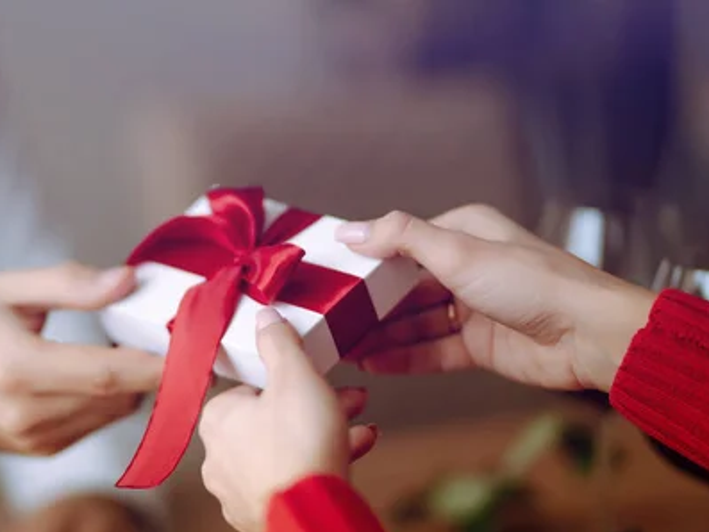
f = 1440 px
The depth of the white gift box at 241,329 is 0.582 metres.
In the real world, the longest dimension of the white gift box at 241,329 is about 0.135 metres.
